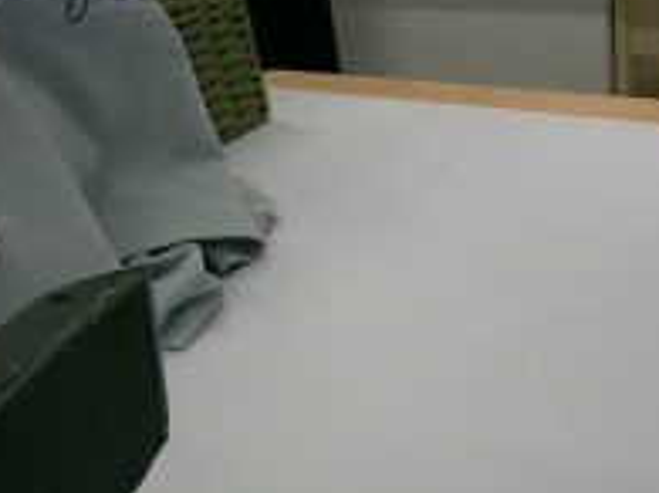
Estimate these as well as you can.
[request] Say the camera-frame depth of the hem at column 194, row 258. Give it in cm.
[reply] 36.6 centimetres from the camera.
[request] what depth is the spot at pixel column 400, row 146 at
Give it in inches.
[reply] That's 19.5 inches.
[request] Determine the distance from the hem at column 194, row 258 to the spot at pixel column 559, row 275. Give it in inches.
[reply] About 6.8 inches.
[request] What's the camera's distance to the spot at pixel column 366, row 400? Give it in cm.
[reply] About 28.0 centimetres.
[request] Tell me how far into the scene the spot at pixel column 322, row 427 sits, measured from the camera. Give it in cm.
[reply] About 27.4 centimetres from the camera.
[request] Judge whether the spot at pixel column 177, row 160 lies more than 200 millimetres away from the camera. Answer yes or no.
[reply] Yes.
